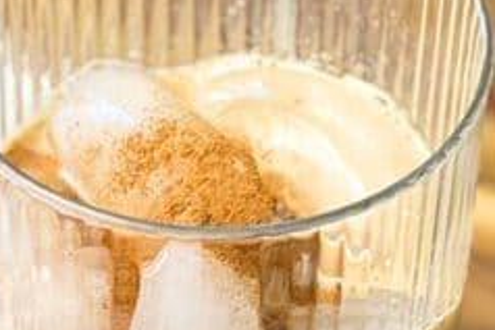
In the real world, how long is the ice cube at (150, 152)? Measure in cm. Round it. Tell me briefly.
About 3 cm, I think.
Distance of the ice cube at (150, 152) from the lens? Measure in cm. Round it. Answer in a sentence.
It's roughly 45 cm from the lens.
